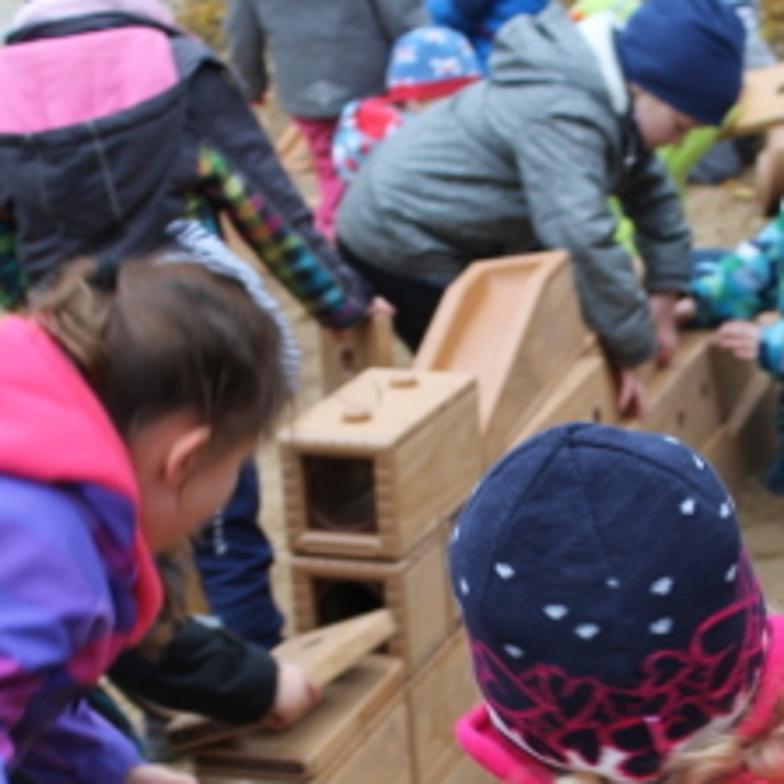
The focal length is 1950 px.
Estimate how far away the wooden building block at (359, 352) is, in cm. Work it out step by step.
Endpoints: (319, 364), (395, 336)
Physical size ≈ 17.3 cm
Apparent size = √((395 − 319)² + (364 − 336)²) = 81 px
Depth = focal length × physical size / apparent size = 1950 × 17.3 / 81 = 416.5 cm
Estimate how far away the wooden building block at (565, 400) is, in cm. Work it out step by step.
Endpoints: (521, 435), (616, 418)
Physical size ≈ 20.9 cm
Apparent size = √((616 − 521)² + (435 − 418)²) = 97 px
Depth = focal length × physical size / apparent size = 1950 × 20.9 / 97 = 420.2 cm
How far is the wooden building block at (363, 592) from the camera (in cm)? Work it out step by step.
Endpoints: (292, 605), (456, 605)
Physical size ≈ 29.1 cm
Apparent size = 456 − 292 = 164 px
Depth = focal length × physical size / apparent size = 1950 × 29.1 / 164 = 346.0 cm
